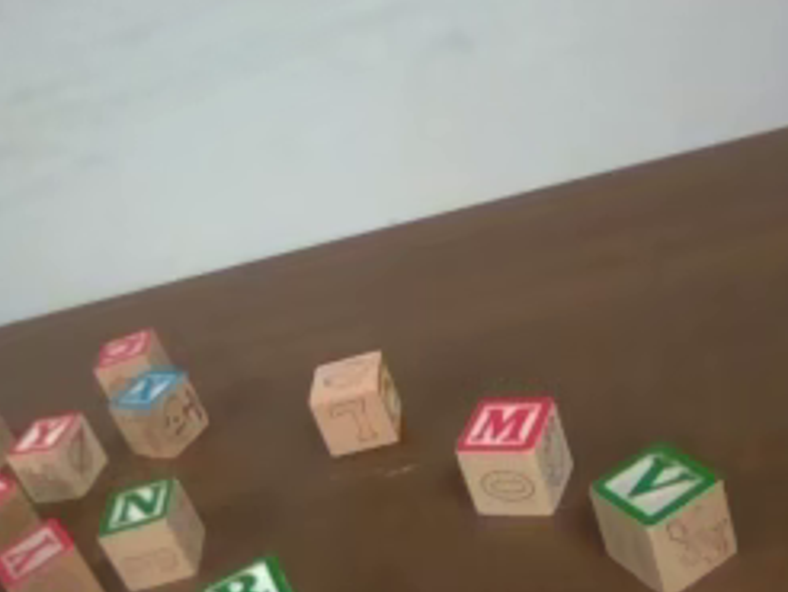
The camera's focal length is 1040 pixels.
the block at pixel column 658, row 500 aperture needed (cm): 4
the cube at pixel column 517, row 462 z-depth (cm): 36
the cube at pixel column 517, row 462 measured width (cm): 4
